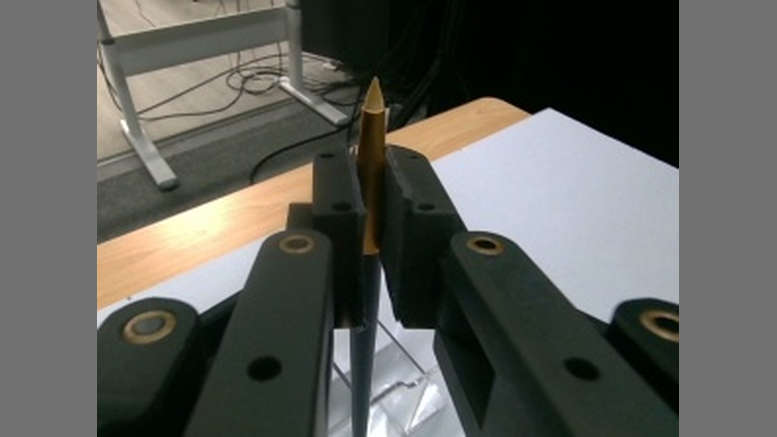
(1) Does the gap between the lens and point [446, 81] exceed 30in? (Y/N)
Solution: Y
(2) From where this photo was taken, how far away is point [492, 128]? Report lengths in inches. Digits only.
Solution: 25.1
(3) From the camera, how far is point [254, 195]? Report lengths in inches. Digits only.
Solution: 18.6
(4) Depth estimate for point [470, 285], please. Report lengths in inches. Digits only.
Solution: 2.8
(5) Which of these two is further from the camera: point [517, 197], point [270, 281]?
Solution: point [517, 197]
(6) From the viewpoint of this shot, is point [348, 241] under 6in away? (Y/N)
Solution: Y
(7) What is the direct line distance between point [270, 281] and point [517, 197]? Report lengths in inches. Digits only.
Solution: 17.7
